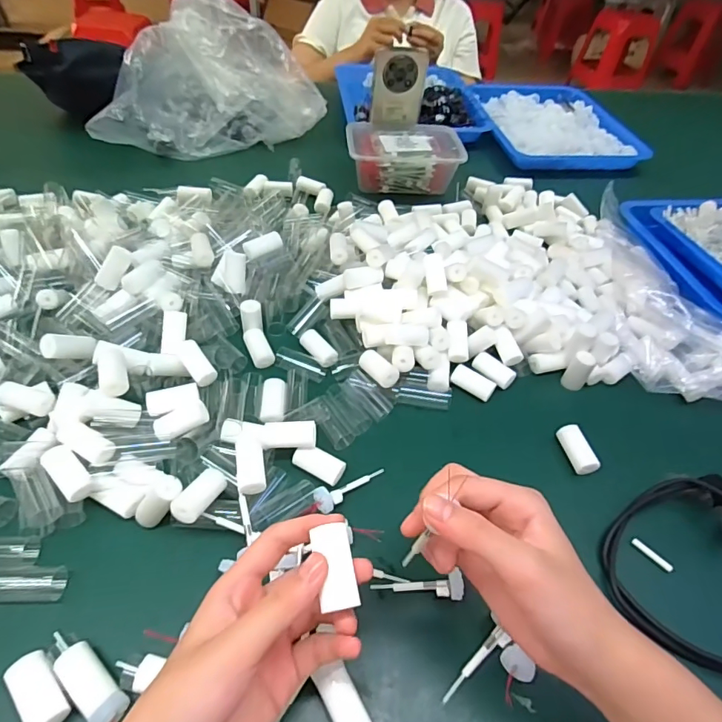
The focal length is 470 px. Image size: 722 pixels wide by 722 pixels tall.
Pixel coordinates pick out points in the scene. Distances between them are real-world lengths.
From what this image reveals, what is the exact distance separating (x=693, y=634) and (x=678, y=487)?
109 millimetres

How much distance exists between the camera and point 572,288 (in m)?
0.57

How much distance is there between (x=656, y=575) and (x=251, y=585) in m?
0.30

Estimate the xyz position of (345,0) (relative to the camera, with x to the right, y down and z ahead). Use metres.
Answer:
(-0.039, -0.877, 1.152)

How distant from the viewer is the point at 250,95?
2.497 ft

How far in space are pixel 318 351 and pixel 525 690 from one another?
1.030 ft

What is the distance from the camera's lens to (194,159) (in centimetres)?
76.5

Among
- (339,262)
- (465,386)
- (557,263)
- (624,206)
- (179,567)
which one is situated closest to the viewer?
(179,567)

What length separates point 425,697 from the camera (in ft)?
0.97

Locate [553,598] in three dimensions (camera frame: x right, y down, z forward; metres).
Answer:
(0.091, 0.113, 0.225)

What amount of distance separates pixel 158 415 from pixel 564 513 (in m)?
0.35

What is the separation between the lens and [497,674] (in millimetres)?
304

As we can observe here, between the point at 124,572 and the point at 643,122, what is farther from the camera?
the point at 643,122

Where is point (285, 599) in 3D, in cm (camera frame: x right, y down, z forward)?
(-3.6, 11.2, 22.3)

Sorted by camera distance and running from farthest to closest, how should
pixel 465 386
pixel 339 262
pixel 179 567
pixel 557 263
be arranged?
1. pixel 557 263
2. pixel 339 262
3. pixel 465 386
4. pixel 179 567

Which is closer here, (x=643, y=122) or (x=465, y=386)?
(x=465, y=386)

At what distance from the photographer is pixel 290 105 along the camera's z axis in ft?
2.60

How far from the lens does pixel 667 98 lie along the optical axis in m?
1.36

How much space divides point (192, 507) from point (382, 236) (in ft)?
1.25

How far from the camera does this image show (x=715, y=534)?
38.7cm

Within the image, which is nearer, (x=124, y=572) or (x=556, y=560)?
(x=556, y=560)

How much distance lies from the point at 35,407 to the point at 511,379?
1.377 feet

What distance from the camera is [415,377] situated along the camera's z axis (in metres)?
0.47
